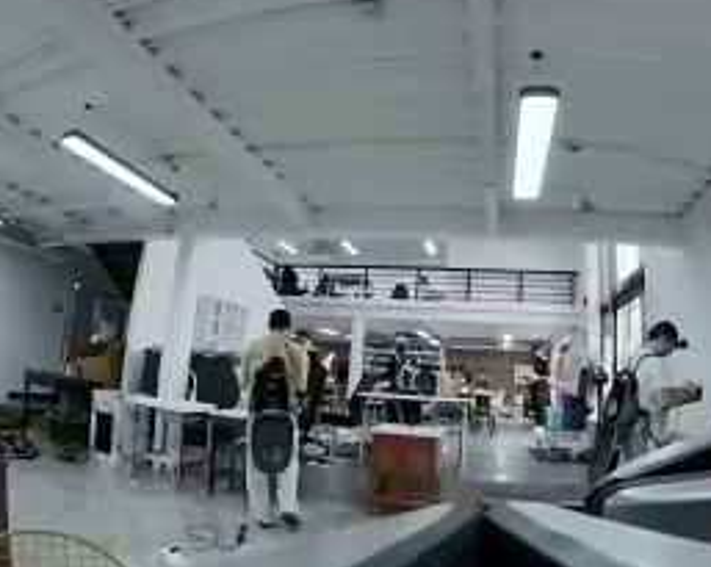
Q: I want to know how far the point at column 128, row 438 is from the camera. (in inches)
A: 176.8 inches
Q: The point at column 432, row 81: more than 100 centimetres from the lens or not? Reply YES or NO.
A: YES
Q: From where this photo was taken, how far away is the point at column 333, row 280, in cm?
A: 553.2 centimetres
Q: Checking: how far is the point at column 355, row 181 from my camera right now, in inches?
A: 156.1 inches
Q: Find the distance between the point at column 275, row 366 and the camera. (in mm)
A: 3273 millimetres
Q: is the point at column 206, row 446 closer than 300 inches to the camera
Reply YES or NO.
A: YES
